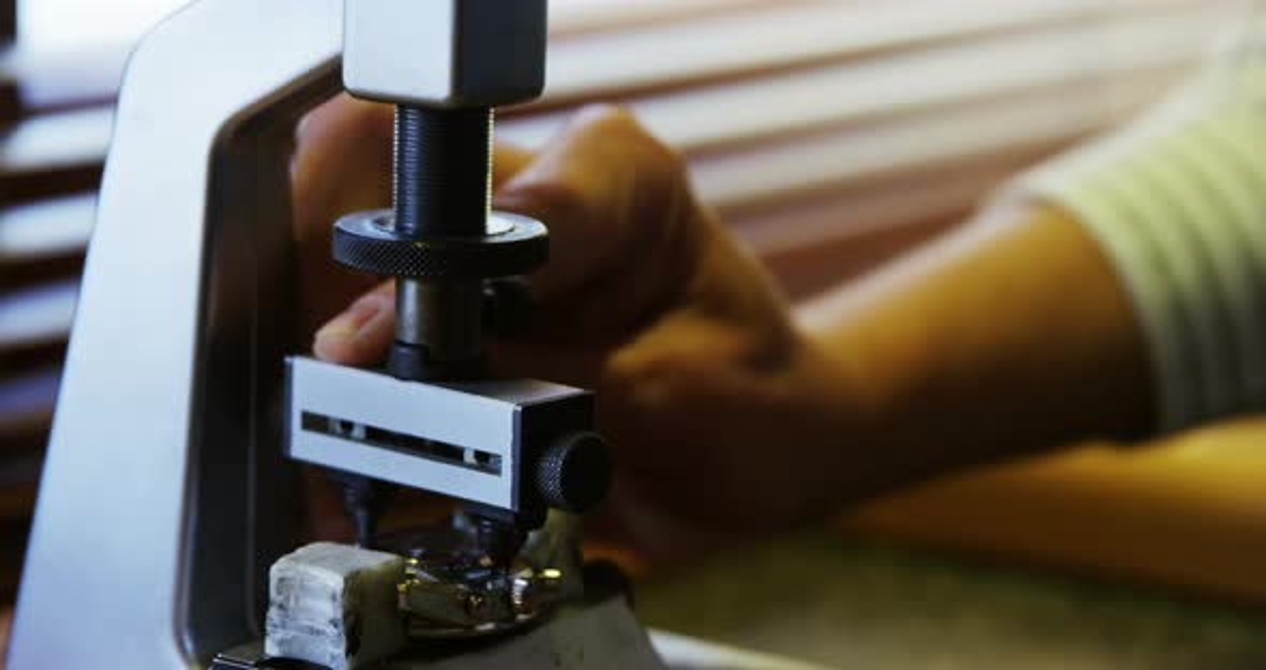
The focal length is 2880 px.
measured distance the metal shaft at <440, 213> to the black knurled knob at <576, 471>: 1.9 inches
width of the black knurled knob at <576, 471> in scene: 0.5 inches
